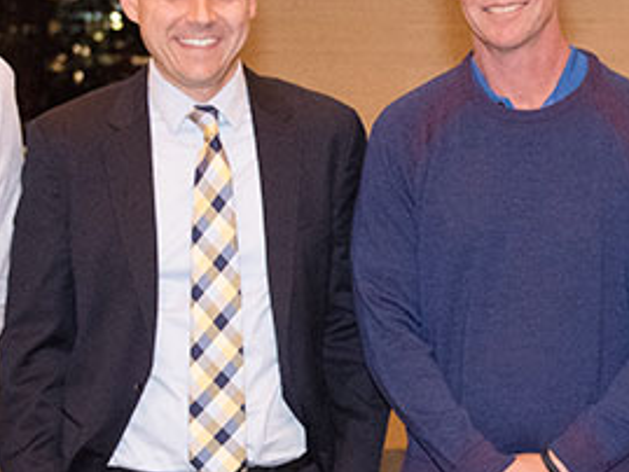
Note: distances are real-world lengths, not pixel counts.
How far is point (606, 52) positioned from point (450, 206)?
3.28 meters

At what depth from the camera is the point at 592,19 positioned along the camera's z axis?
5.43 m

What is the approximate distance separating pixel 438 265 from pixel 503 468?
0.34 m

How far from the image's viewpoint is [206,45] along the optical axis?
7.93ft

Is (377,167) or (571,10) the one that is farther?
(571,10)

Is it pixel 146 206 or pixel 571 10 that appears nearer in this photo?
pixel 146 206

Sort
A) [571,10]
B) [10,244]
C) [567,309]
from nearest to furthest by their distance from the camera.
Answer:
[567,309] → [10,244] → [571,10]

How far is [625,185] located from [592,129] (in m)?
0.11

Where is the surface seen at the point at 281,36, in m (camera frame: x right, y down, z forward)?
(-0.12, -0.76, 5.65)

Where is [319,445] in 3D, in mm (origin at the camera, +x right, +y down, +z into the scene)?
(9, 352, 2475)

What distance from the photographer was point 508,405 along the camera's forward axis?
7.56 ft

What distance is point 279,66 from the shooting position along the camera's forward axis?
568cm

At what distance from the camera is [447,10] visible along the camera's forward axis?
18.2 ft

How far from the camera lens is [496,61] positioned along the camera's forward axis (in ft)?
7.79

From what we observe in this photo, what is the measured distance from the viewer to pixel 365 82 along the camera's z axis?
562 cm

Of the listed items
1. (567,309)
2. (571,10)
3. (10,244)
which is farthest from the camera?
(571,10)

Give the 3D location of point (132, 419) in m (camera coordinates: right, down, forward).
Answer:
(-0.30, 0.30, 2.46)

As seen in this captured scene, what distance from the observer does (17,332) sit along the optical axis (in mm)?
2493

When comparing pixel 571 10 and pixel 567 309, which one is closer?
pixel 567 309

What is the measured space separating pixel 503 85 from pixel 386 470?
6.76 feet

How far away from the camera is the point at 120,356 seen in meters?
2.42

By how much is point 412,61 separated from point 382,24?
182mm

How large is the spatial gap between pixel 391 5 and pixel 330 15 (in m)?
0.23
